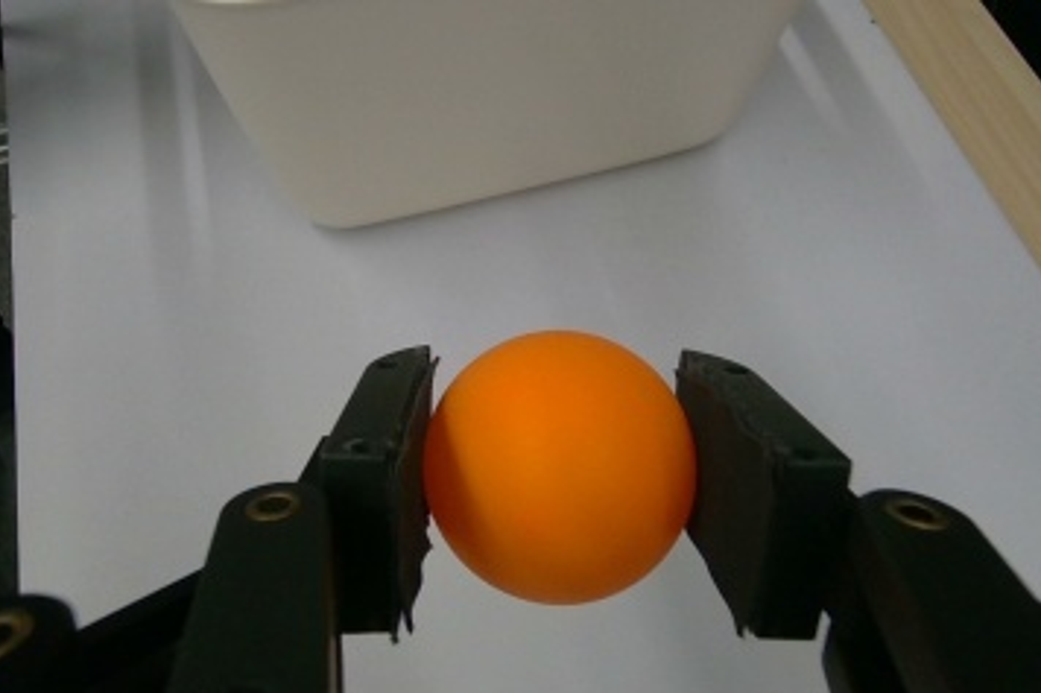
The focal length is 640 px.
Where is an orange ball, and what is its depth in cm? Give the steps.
Pixel: (557, 457)
Edges: (464, 561), (653, 373)
Span in pixels = sqrt((653 - 464)^2 + (561 - 373)^2) = 267 px
True span ≈ 3.6 cm
Distance = focal length * true span / span in pixels = 640 * 3.6 / 267 = 8.6 cm
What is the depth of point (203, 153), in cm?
34.5
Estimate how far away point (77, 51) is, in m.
0.369
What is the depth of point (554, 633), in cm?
26.5
